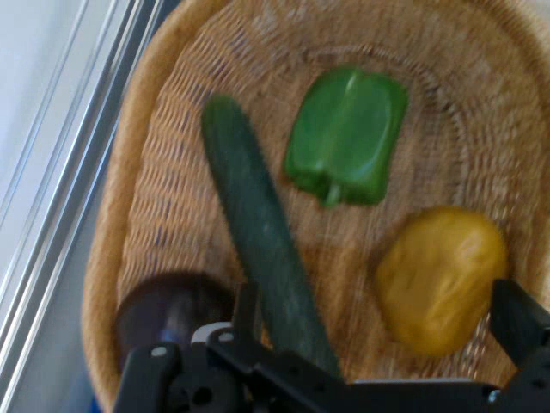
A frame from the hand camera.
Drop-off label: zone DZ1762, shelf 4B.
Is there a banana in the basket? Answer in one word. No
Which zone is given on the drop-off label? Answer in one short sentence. The zone on the label is DZ1762.
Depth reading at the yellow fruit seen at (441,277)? around 28.6 cm
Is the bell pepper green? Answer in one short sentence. Yes, the bell pepper is green.
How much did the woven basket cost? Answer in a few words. Can't tell from the photo.
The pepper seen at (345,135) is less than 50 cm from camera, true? yes
